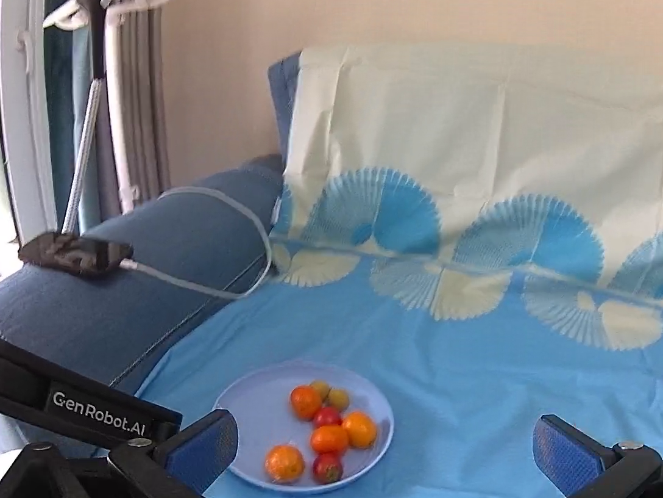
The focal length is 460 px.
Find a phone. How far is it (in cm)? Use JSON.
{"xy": [70, 253], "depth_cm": 46.4}
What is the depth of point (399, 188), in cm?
81.8
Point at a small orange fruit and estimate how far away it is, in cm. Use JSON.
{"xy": [361, 429], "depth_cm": 46.4}
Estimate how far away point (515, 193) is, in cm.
77.1
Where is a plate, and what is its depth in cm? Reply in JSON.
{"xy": [256, 399], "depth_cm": 51.4}
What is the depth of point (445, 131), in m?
0.77
